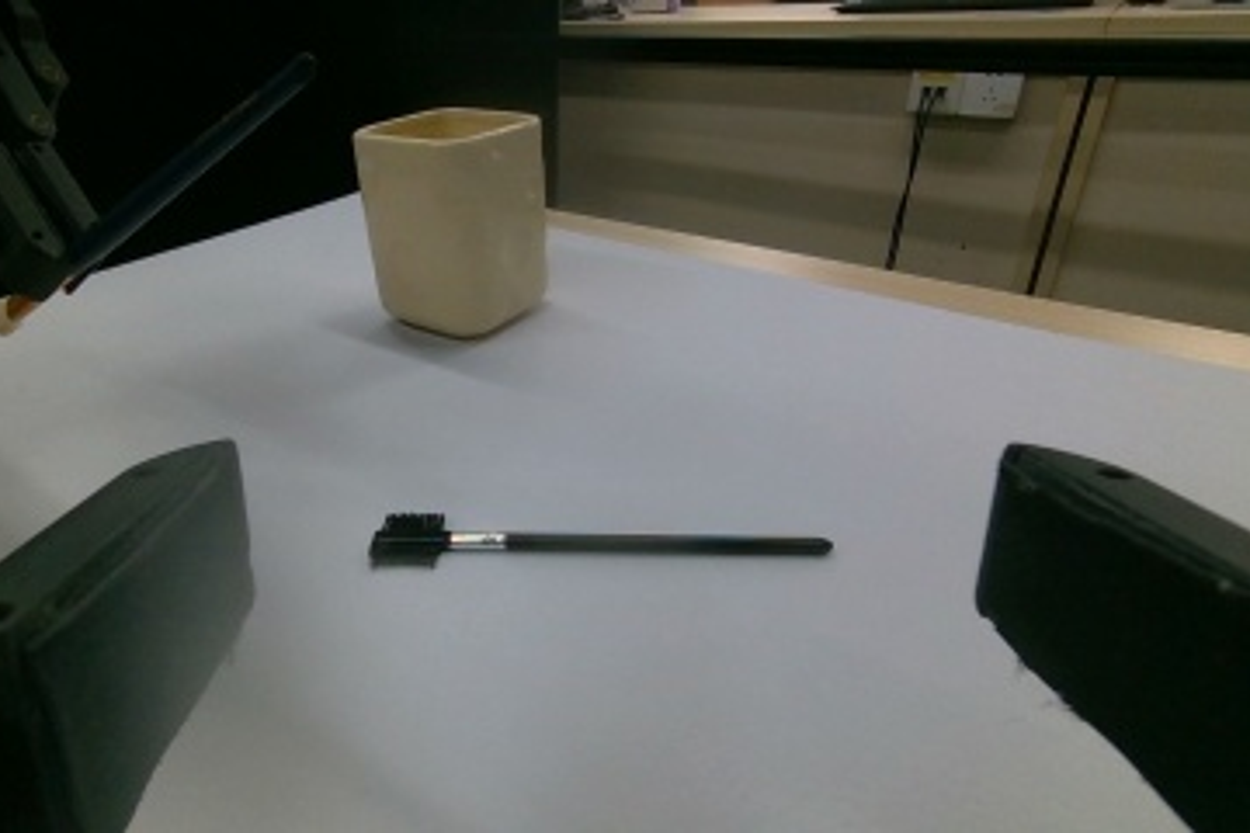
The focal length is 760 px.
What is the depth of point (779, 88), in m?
1.44
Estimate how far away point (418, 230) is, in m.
0.40
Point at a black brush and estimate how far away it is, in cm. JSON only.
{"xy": [407, 543], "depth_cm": 27.4}
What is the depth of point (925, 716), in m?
0.20
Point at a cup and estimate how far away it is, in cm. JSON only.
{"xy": [449, 164], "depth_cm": 37.1}
